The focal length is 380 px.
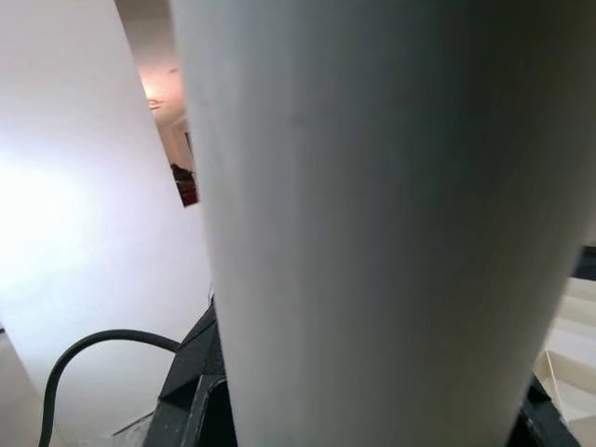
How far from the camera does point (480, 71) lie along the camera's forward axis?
0.148 ft

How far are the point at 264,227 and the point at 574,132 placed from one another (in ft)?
0.140

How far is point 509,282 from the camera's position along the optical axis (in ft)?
0.172

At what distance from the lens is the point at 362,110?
4.7 cm

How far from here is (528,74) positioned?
1.81 inches

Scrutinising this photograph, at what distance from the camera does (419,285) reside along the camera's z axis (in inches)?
2.02

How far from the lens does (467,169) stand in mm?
47

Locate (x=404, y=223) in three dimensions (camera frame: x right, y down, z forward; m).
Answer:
(0.014, 0.000, 0.049)

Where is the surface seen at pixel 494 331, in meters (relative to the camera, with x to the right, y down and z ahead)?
(0.029, 0.016, 0.055)

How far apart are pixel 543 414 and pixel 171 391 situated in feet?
0.206

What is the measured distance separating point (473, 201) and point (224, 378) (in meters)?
0.049

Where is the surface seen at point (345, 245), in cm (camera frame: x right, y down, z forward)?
(0.6, 0.3, 5.1)

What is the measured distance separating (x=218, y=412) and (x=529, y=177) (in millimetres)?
59

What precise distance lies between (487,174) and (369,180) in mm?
15

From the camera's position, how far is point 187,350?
73 millimetres

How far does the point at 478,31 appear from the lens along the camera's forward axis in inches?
1.74

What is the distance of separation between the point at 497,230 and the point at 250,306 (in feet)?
0.123

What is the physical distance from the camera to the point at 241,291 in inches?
2.38
